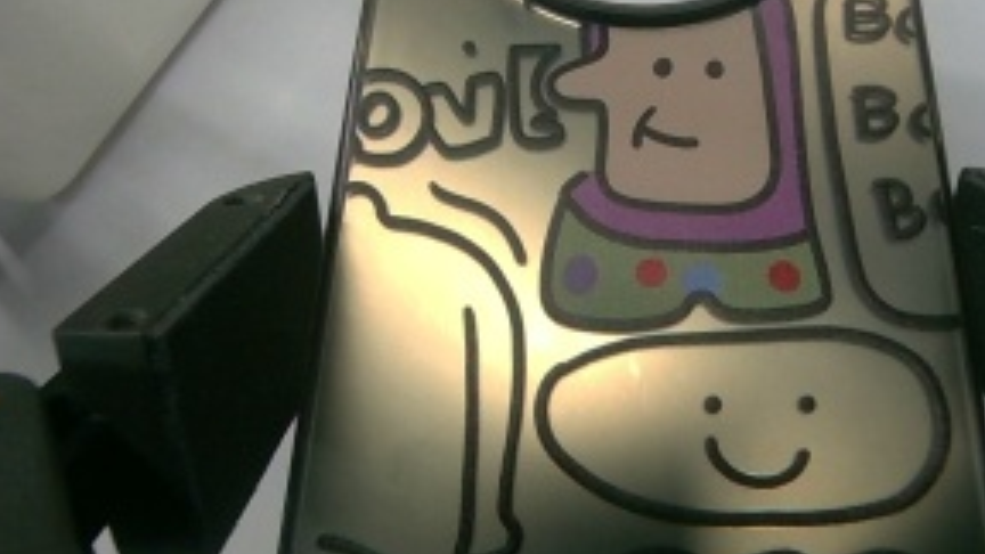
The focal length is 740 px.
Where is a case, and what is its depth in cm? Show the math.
Position in the image: (661, 330)
Edges: (336, 225), (945, 225)
Apparent span = 945 − 336 = 609 px
Actual span ≈ 6.6 cm
Depth = focal length × actual span / apparent span = 740 × 6.6 / 609 = 8.0 cm
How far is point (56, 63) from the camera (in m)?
0.261
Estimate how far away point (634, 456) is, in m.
0.073
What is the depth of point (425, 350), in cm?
8.2
